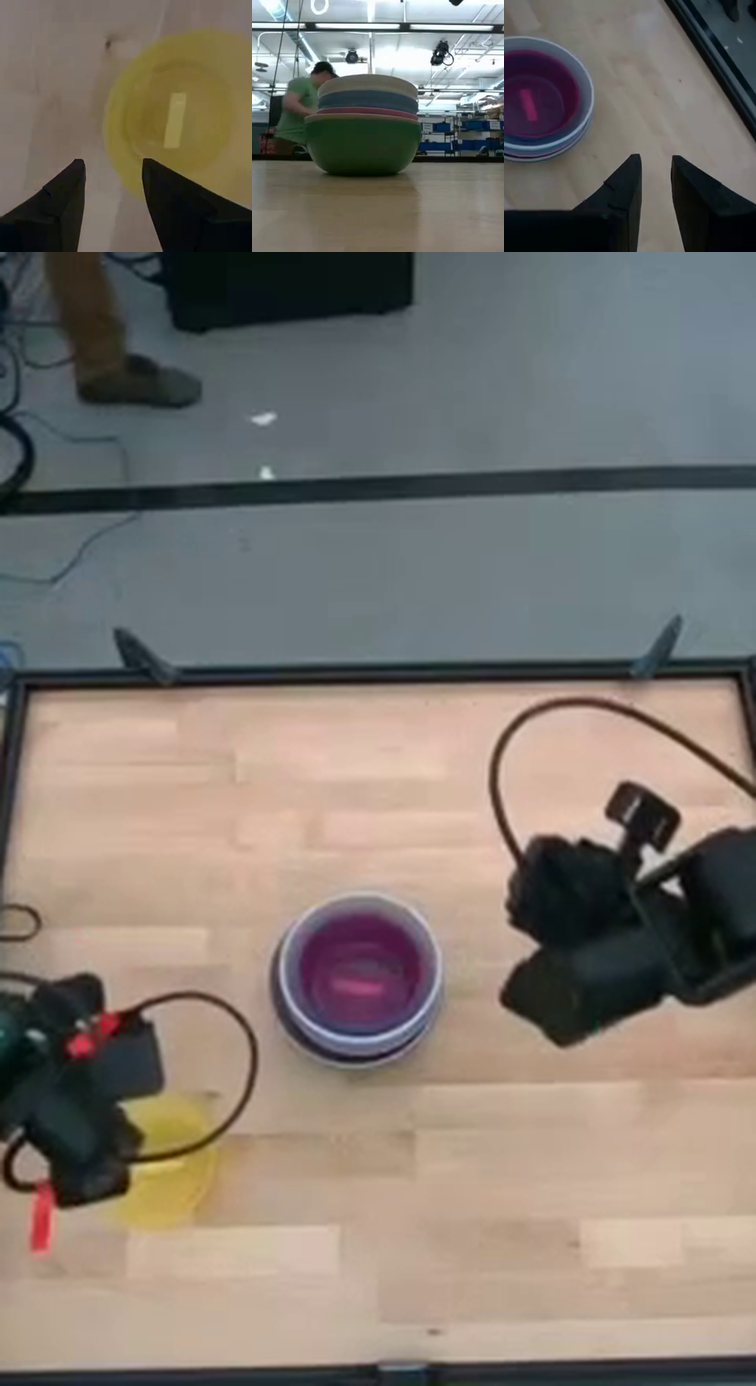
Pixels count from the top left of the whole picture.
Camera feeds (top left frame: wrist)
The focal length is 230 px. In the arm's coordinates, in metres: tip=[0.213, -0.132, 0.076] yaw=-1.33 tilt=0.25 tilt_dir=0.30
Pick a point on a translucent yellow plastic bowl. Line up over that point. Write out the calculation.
Translucent yellow plastic bowl: at (201, 115)
Going straight down, the gripper lands at: (108, 141)
Error right in the image ~ 0.076 m
Error up in the image ~ 0.021 m
Image right, in the arm's axes = (cos(yaw), sin(yaw)) = (cos(-1.33), sin(-1.33)) = (0.238, -0.971)
Image up, in the arm's axes = (-sin(yaw), cos(yaw)) = (0.971, 0.238)
Move = error right * image right + error up * image up = 0.076 * (0.238, -0.971) + 0.021 * (0.971, 0.238) = (0.038, -0.069) m
Target = tip + move = (0.213, -0.132) + (0.038, -0.069) = (0.251, -0.201) m
Distance to move = sqrt(0.038**2 + (-0.069)**2) = 0.079 m
Lined up to begin with (within 0.02 m)? 0.079 >= 0.02, so no
